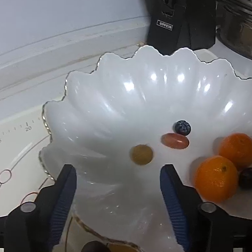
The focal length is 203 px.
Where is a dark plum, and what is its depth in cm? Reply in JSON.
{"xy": [249, 178], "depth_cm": 17.1}
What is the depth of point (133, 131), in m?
0.260
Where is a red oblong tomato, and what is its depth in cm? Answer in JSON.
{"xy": [174, 141], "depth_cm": 22.9}
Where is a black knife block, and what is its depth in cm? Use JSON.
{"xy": [181, 2], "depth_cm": 32.2}
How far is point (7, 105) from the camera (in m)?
0.307
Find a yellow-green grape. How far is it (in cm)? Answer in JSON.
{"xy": [141, 154], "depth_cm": 22.9}
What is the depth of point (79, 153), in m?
0.208
